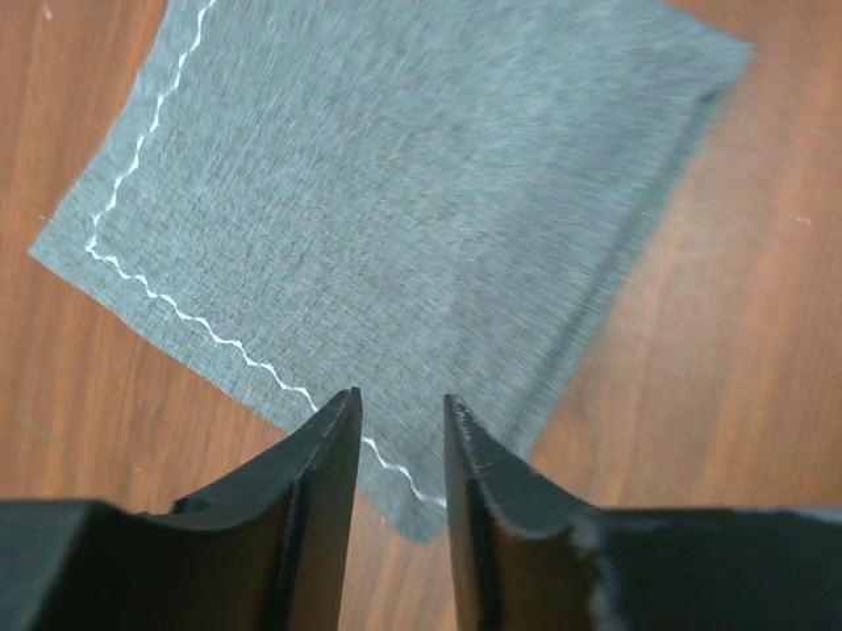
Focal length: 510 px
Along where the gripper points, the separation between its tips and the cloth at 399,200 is 12 centimeters.
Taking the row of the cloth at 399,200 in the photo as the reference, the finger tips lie below it.
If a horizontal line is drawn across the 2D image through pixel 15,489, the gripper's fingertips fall above it.
